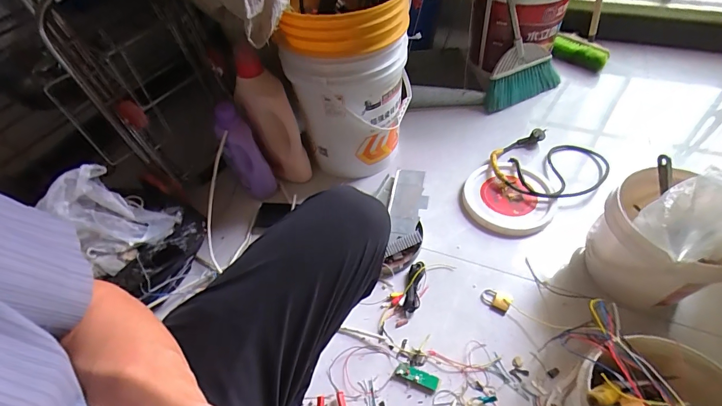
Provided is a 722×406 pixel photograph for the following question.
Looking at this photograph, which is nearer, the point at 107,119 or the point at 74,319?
the point at 74,319

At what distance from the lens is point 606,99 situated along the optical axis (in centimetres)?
156.9

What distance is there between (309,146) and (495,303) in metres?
0.61

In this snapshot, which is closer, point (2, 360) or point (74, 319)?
point (2, 360)

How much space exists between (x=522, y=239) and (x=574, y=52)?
892mm

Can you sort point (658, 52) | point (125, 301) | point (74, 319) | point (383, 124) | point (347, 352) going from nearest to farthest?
point (74, 319)
point (125, 301)
point (347, 352)
point (383, 124)
point (658, 52)

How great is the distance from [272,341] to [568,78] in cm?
158.0

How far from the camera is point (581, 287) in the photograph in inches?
33.10

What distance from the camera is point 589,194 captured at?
0.97 metres

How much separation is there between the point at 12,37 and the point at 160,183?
0.42 m

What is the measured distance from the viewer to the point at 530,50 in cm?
124.2

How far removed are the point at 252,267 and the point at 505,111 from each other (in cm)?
107.5

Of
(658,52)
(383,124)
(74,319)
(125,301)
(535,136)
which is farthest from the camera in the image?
(658,52)

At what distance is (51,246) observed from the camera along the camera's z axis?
286 mm

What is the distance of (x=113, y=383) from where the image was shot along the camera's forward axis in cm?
26.8

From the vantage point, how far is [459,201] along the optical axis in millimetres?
1006

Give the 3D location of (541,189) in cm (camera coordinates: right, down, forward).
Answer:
(47.2, -3.4, 98.9)

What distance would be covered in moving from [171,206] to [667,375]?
3.307 ft

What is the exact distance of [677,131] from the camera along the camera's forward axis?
160.8cm

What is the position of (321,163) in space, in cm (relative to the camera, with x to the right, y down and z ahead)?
(-11.1, -11.1, 106.4)

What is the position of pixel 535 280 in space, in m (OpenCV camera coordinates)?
(0.393, 0.174, 0.851)

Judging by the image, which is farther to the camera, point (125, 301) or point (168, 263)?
point (168, 263)

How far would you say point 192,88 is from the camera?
91.3 centimetres
